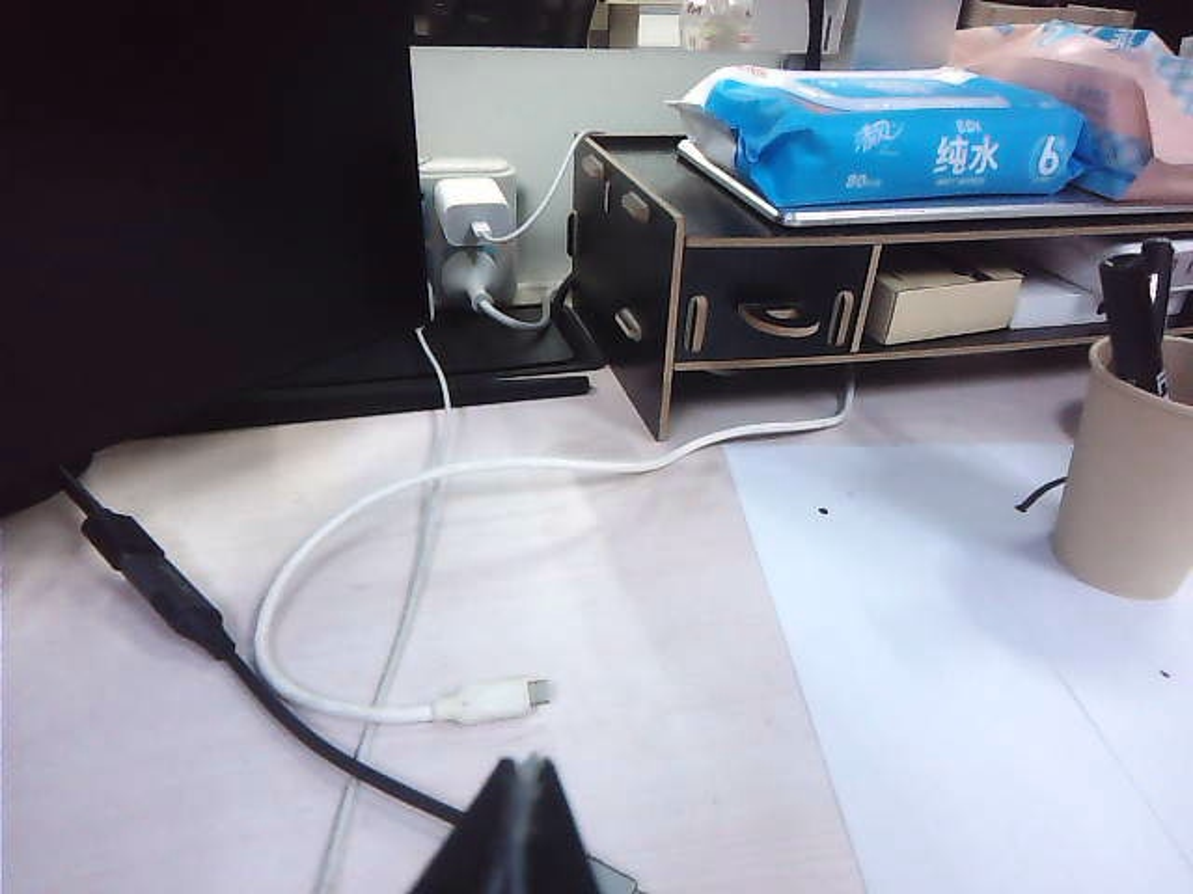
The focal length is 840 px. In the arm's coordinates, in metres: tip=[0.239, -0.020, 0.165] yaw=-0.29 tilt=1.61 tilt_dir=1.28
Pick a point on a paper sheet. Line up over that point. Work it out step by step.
Paper sheet: pixel (1000, 706)
Spot straight below the gripper: below the image
Offset right in the image: about 0.153 m
Offset up in the image: about 0.163 m
Image right, in the arm's axes = (cos(yaw), sin(yaw)) = (cos(-0.29), sin(-0.29)) = (0.958, -0.286)
Image up, in the arm's axes = (-sin(yaw), cos(yaw)) = (0.286, 0.958)
Move = offset right * image right + offset up * image up = 0.153 * (0.958, -0.286) + 0.163 * (0.286, 0.958) = (0.193, 0.112) m
Goal = tip + move = (0.239, -0.020) + (0.193, 0.112) = (0.432, 0.092) m
Distance to move = sqrt(0.193^2 + 0.112^2) = 0.223 m
Lined up already (within 0.02 m)? 0.223 >= 0.02, so no
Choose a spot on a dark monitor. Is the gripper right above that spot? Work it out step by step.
Dark monitor: pixel (213, 224)
Spot straight below the gripper: below the image
Offset right in the image: about -0.151 m
Offset up in the image: about 0.272 m
Image right, in the arm's axes = (cos(yaw), sin(yaw)) = (cos(-0.29), sin(-0.29)) = (0.958, -0.286)
Image up, in the arm's axes = (-sin(yaw), cos(yaw)) = (0.286, 0.958)
Move = offset right * image right + offset up * image up = -0.151 * (0.958, -0.286) + 0.272 * (0.286, 0.958) = (-0.067, 0.304) m
Goal = tip + move = (0.239, -0.020) + (-0.067, 0.304) = (0.172, 0.284) m
Distance to move = sqrt((-0.067)^2 + 0.304^2) = 0.311 m
Lined up (within 0.02 m)? 0.311 >= 0.02, so no
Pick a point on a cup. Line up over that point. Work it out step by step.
Cup: pixel (1124, 526)
Spot straight below the gripper: below the image
Offset right in the image: about 0.221 m
Offset up in the image: about 0.230 m
Image right, in the arm's axes = (cos(yaw), sin(yaw)) = (cos(-0.29), sin(-0.29)) = (0.958, -0.286)
Image up, in the arm's axes = (-sin(yaw), cos(yaw)) = (0.286, 0.958)
Move = offset right * image right + offset up * image up = 0.221 * (0.958, -0.286) + 0.230 * (0.286, 0.958) = (0.277, 0.157) m
Goal = tip + move = (0.239, -0.020) + (0.277, 0.157) = (0.516, 0.137) m
Distance to move = sqrt(0.277^2 + 0.157^2) = 0.318 m
Lined up already (within 0.02 m)? 0.318 >= 0.02, so no
